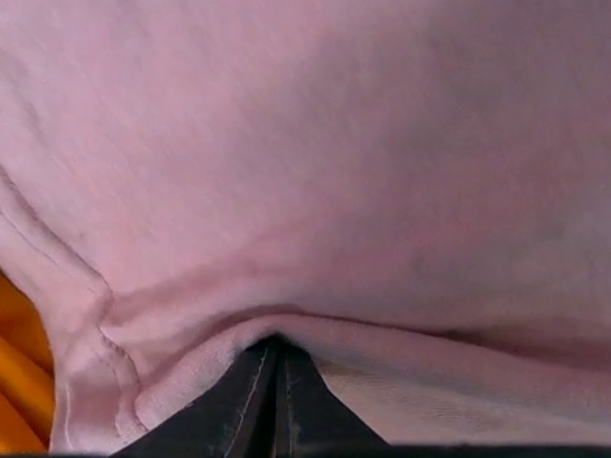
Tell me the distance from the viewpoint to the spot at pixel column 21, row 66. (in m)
0.128 m
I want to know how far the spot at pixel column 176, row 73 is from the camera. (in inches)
4.7 in
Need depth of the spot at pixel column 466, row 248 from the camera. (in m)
0.115 m
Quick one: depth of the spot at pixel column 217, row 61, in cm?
11.5 cm
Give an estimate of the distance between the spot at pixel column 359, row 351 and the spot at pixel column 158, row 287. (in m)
0.050 m
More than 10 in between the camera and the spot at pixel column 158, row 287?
no
